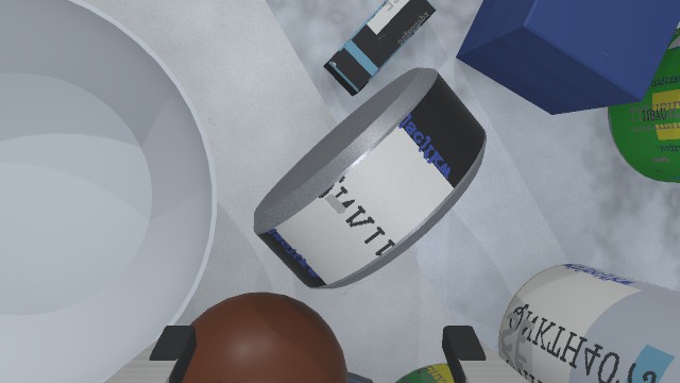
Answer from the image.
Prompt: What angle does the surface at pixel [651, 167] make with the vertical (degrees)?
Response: 0

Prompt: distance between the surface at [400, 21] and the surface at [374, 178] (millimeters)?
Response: 101

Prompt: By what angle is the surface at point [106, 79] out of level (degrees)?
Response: 45

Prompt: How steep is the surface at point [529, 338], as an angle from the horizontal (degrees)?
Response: 90

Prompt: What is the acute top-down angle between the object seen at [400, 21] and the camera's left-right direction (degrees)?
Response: 47

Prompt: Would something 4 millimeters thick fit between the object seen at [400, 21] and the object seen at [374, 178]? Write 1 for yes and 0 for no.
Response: 1

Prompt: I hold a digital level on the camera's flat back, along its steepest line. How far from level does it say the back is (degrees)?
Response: 12

